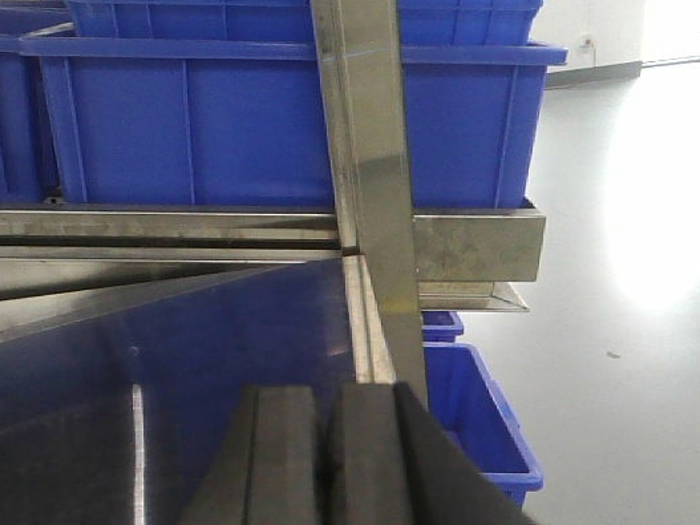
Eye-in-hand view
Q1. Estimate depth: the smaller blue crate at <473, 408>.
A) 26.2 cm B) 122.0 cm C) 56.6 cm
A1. B)

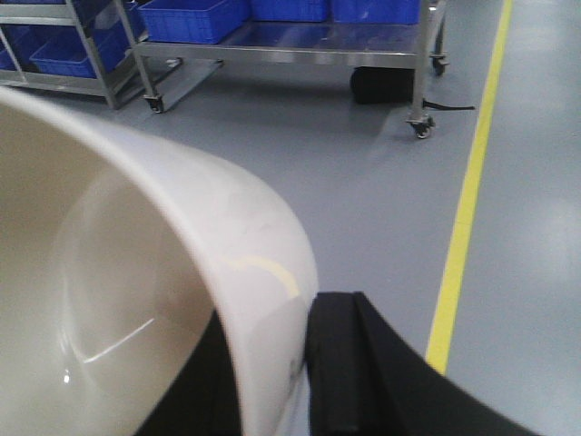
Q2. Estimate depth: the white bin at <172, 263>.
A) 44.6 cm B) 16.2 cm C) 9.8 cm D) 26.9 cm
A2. B)

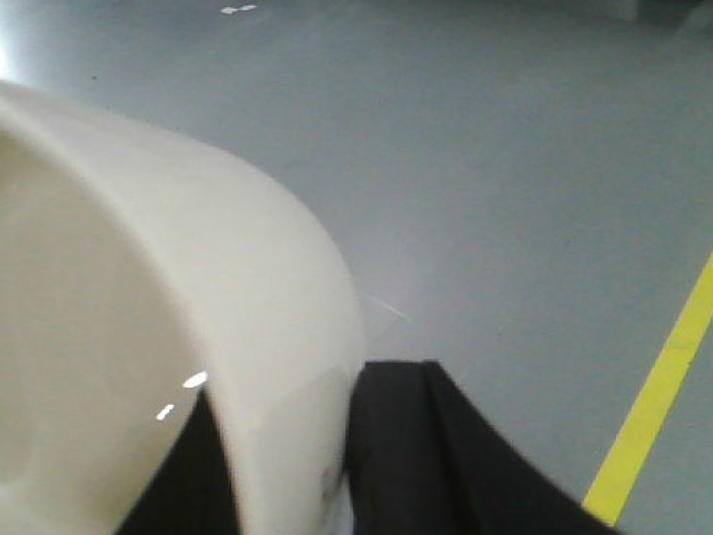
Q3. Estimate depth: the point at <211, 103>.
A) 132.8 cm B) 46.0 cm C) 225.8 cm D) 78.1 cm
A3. C)

